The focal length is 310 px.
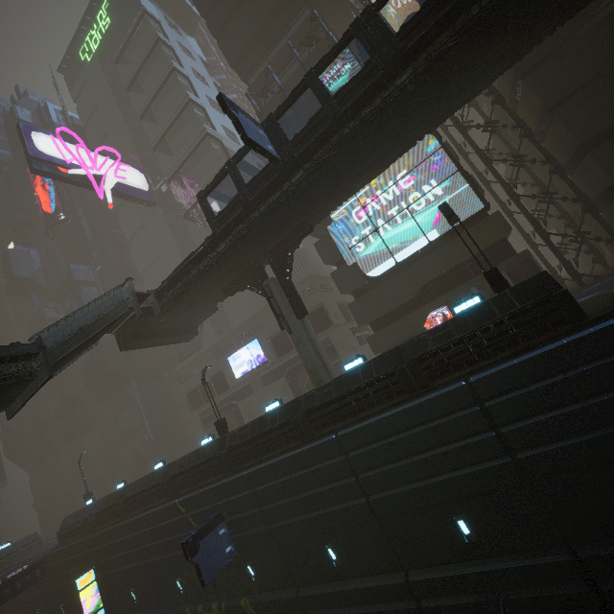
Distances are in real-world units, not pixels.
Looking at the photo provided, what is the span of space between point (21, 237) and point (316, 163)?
6759 cm

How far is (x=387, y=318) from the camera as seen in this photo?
80.5 feet

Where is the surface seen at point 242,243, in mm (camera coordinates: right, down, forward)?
(-3744, -3689, 17750)

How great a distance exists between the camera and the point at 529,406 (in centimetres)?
1020

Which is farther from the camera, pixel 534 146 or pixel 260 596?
pixel 534 146

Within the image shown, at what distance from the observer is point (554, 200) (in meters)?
21.9

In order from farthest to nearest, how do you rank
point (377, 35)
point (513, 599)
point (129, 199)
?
point (129, 199) → point (377, 35) → point (513, 599)

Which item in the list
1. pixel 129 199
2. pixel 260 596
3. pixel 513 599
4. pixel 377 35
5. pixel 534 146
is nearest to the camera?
pixel 513 599

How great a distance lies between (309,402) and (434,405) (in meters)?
5.99

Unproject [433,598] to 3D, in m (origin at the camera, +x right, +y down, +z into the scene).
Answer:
(4.84, 11.17, 11.78)

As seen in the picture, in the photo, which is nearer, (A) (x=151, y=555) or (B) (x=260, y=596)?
(B) (x=260, y=596)

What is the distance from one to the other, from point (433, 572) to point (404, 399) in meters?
6.59

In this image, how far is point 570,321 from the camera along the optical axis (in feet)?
33.0

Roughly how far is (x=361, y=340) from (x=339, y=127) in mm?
23670

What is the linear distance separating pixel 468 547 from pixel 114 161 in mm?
50617

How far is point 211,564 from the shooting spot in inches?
587

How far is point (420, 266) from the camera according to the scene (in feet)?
72.0

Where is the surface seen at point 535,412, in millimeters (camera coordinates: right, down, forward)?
(7546, 3465, 10125)

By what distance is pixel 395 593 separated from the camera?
1248cm

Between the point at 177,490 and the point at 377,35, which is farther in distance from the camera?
the point at 177,490

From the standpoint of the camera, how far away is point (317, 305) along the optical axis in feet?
102

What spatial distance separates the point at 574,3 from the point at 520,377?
15.8m

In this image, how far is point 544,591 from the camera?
1014 centimetres
